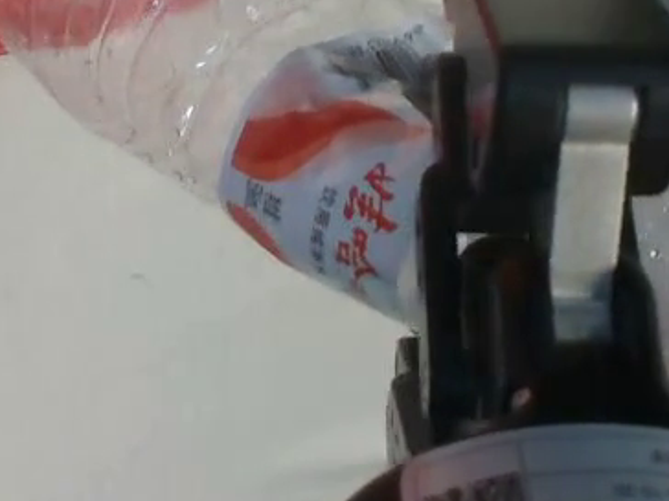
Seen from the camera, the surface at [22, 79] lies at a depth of 46.9 cm.
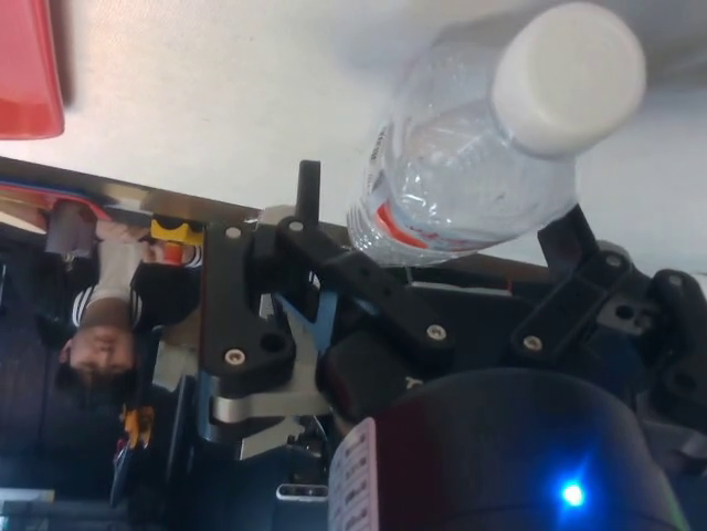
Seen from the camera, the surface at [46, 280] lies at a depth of 185.5 cm.
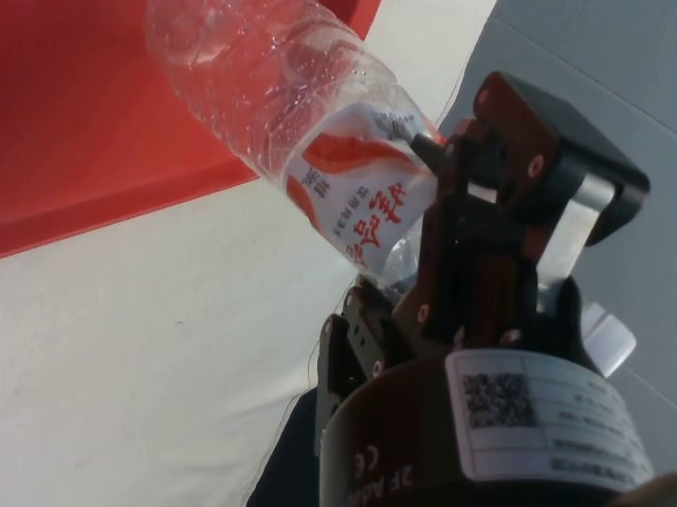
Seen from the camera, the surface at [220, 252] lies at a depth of 47.4 cm.
